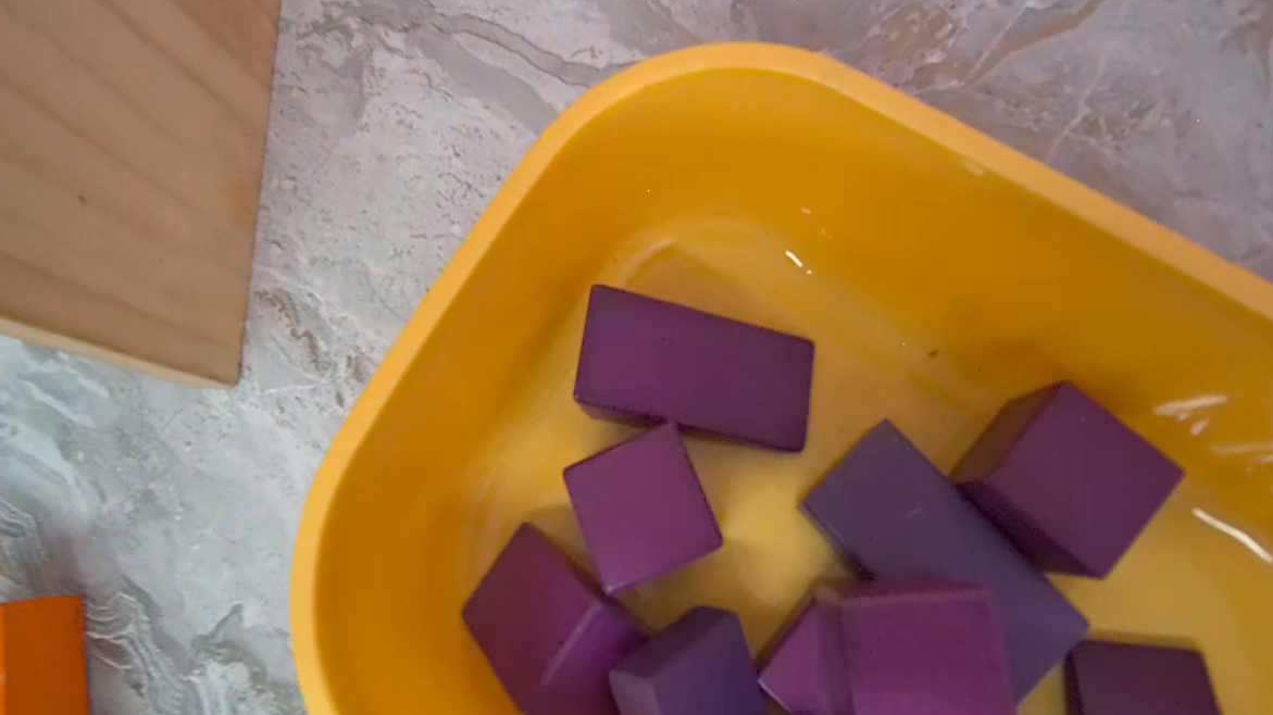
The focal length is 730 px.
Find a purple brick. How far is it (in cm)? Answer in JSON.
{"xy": [554, 636], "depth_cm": 17.2}
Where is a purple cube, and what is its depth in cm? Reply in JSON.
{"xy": [677, 364], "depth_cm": 18.9}
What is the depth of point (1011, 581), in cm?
17.0
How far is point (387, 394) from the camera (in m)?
0.150
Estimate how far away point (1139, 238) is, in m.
0.134
